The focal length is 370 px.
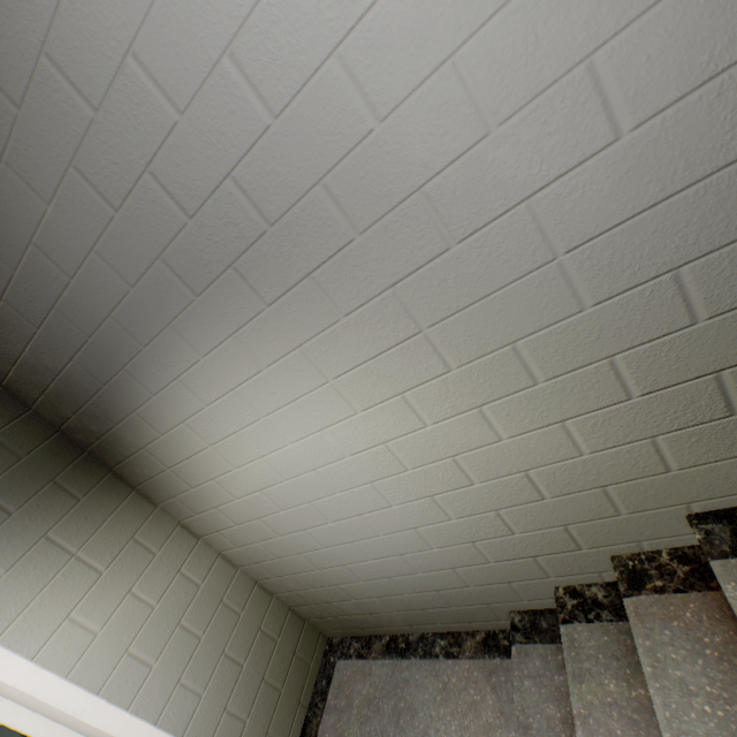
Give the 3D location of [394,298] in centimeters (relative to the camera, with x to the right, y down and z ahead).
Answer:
(8, -21, 109)

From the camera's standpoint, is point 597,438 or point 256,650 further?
point 256,650

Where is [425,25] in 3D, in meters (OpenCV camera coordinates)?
(0.11, -0.69, 0.74)

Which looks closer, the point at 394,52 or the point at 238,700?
the point at 394,52

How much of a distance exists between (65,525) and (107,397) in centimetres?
72

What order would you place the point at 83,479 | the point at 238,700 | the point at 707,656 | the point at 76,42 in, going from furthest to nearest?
the point at 238,700
the point at 83,479
the point at 707,656
the point at 76,42

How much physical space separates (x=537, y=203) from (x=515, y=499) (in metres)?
1.07

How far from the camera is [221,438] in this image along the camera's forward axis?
5.48ft

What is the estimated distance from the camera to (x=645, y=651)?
1.21 metres

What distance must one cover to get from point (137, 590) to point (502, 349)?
2.21 metres

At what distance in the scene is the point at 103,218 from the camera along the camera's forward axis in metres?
1.17

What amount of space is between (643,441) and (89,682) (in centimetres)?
250

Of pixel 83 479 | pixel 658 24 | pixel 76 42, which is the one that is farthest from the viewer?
pixel 83 479

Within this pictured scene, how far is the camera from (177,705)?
1.89m

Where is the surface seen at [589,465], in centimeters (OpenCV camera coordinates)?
(75, 33, 125)

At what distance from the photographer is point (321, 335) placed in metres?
1.22

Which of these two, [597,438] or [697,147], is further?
[597,438]

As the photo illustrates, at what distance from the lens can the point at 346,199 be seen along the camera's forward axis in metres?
0.96

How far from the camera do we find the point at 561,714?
58.3 inches

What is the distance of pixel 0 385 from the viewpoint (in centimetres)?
186

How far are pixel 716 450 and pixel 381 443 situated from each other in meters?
1.05

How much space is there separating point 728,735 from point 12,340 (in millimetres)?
2856

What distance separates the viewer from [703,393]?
102cm
